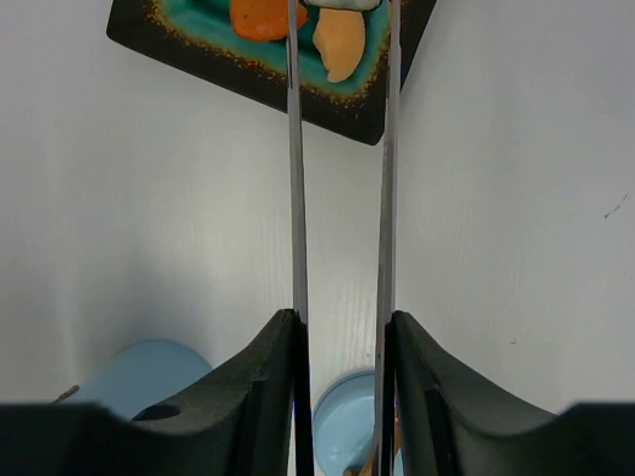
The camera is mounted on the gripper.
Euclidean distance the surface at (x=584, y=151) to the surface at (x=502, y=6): 12.1 centimetres
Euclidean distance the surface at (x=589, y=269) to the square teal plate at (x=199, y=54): 33.3 centimetres
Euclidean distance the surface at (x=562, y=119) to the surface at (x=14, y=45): 41.0 centimetres
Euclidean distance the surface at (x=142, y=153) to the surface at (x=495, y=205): 27.3 centimetres
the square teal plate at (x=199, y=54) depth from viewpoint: 34.5 centimetres
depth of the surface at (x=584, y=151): 34.6 centimetres
